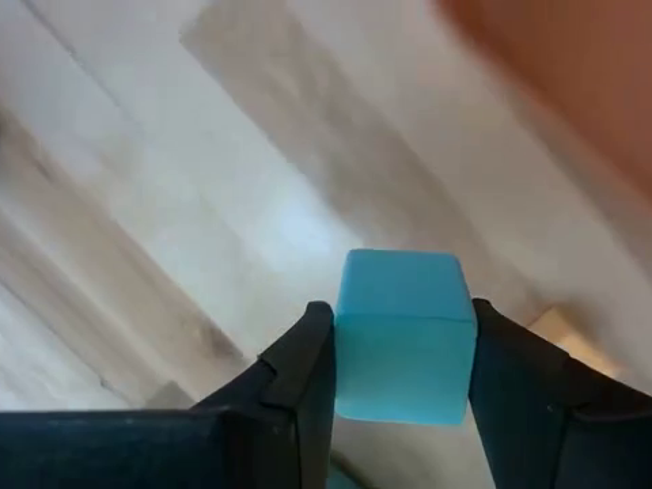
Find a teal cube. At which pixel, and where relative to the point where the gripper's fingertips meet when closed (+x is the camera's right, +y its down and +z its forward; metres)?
(402, 337), offset (-0.002, -0.001, -0.020)

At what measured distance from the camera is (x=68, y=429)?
0.037 metres

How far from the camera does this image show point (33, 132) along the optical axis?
224 mm

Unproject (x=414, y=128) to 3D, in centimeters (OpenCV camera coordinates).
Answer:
(4.0, -5.2, 19.5)

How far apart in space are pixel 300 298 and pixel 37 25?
176mm

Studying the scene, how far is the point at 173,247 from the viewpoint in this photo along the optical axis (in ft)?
0.748

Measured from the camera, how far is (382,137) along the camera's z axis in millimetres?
198

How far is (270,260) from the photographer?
221 millimetres

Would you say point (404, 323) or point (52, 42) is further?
point (52, 42)

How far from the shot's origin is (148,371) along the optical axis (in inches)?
9.78

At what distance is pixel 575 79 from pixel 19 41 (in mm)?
252

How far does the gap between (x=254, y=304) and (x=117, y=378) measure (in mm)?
95

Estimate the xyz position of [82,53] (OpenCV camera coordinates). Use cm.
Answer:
(-11.2, -8.8, 21.1)

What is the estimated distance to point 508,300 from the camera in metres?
0.207

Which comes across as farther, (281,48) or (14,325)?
(14,325)

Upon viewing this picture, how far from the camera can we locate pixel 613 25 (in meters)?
0.171

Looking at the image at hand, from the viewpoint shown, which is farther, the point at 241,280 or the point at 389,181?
the point at 241,280

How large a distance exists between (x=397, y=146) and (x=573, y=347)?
0.430 feet
